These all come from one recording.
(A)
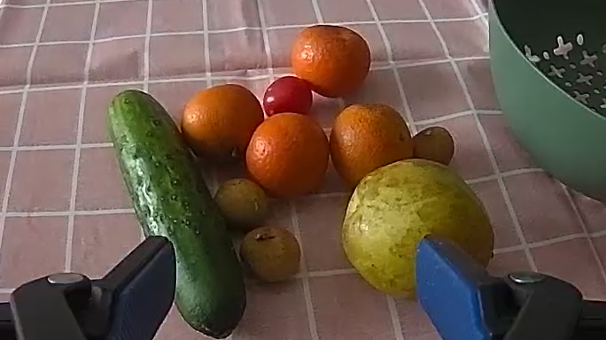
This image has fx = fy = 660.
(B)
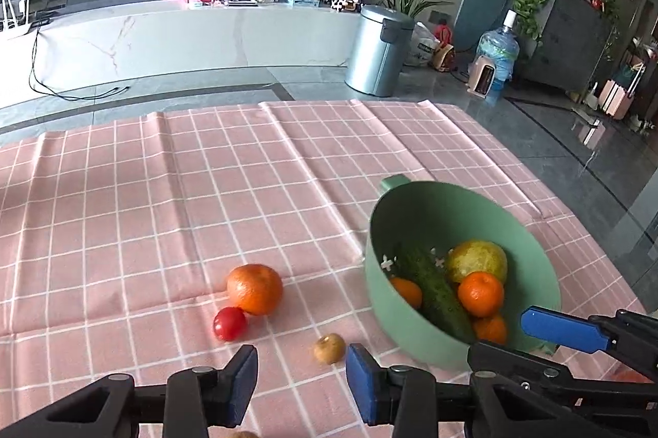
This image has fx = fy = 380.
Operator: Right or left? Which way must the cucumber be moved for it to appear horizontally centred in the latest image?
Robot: left
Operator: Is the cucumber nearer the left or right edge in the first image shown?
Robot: left
